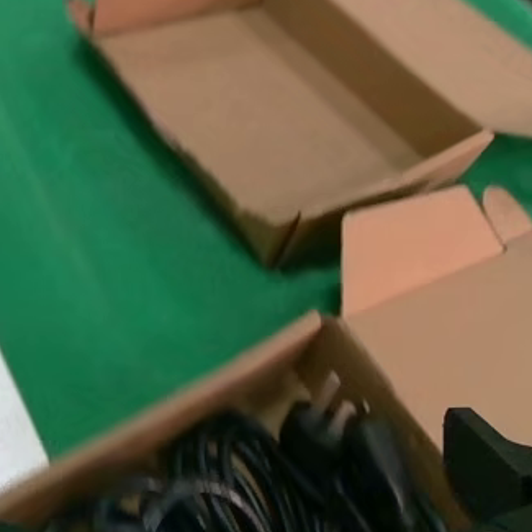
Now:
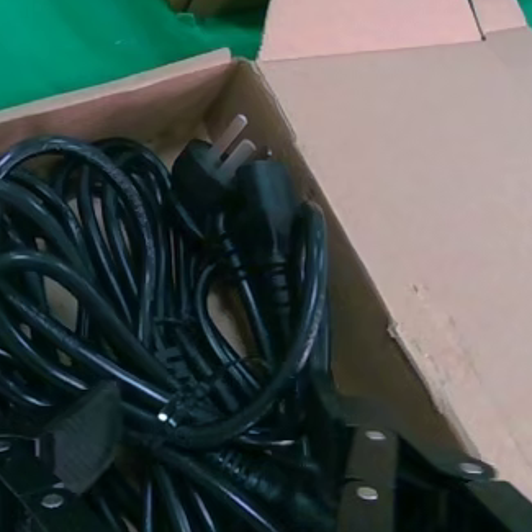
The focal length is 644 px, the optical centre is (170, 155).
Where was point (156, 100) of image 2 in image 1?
[282, 362]
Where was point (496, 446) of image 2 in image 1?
out of view
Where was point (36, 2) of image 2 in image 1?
[148, 272]
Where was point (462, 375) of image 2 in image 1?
out of view
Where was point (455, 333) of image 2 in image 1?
out of view
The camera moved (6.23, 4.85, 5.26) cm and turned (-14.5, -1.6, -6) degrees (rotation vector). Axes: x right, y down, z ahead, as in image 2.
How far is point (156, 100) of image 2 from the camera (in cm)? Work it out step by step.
Same point in image 1: (282, 362)
Lens distortion: small
Corrected for the turn = (282, 362) rotated by (14.5, 1.6, 6) degrees = (282, 204)
Disparity in x = 282 − 156 = 126 px
Pixels from centre = 282 − 170 = 112 px
Depth = (focal length × move right − pixels from centre × move ahead) / disparity = (644 × 6.23 − 112 × 5.26) / 126 = (4012.12 − 589.12) / 126 = 3423 / 126 = 27.2 cm
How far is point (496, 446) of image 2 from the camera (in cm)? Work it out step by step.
Same point in image 1: out of view, so can't triangulate
Depth ≈ 23.2 cm
